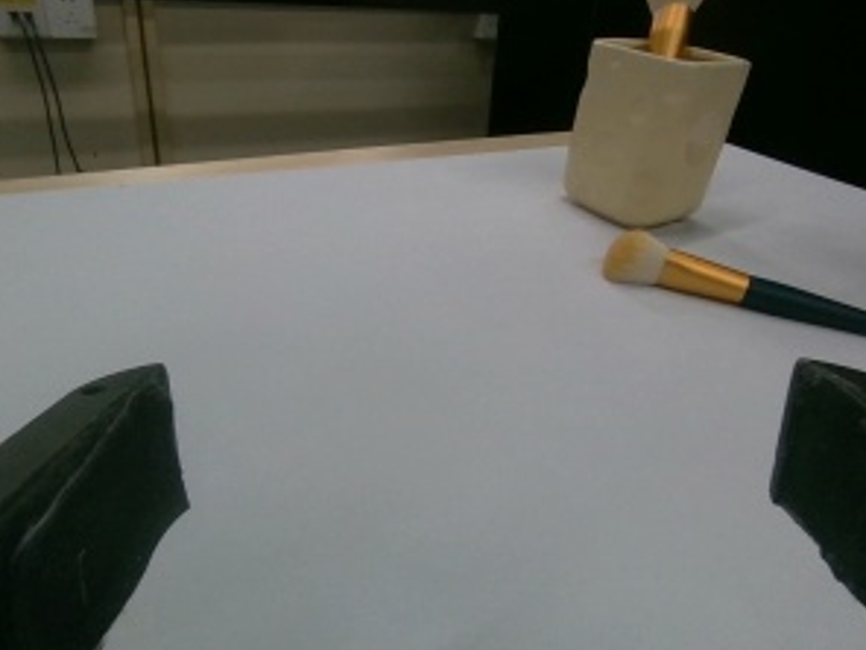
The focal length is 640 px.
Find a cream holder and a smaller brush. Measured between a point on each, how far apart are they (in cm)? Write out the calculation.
Cream holder: at (656, 109), depth ≈ 38.9 cm
Smaller brush: at (642, 264), depth ≈ 35.6 cm
Gap in the image plane ≈ 10.2 cm
Depth gap = 38.9 - 35.6 = 3.3 cm
Distance = sqrt(gap in the image plane^2 + depth gap^2) = sqrt(10.2^2 + 3.3^2) = 10.7 cm
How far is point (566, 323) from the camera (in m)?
0.320
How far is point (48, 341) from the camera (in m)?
0.266
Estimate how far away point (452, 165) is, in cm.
51.7
